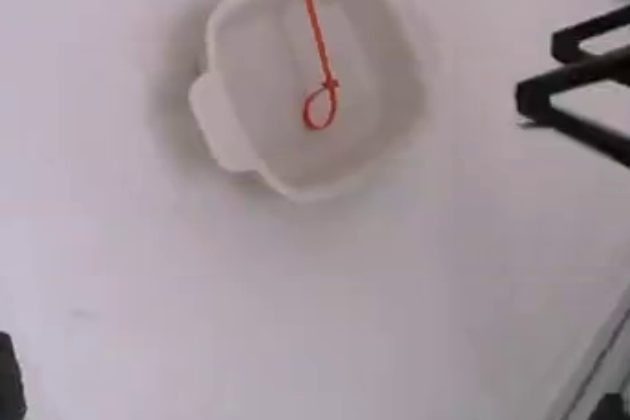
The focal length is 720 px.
> my fingertips and the white dish seen at (227, 128): how far apart in cm?
32.3 centimetres
